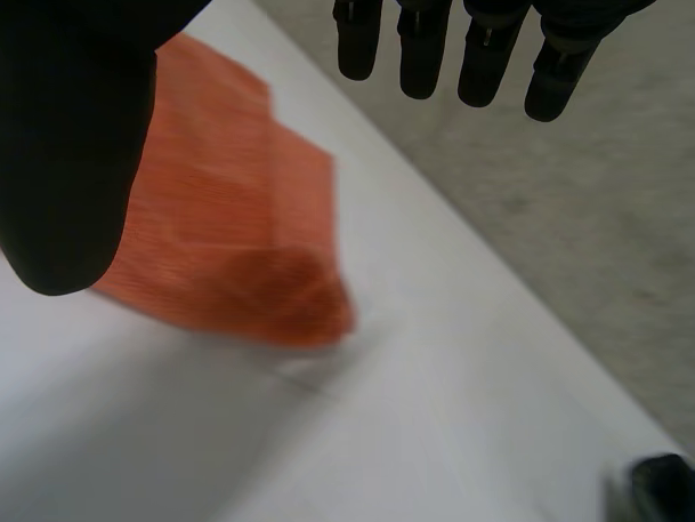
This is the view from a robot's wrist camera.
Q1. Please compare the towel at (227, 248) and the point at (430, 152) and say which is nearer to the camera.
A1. I'd say the towel at (227, 248).

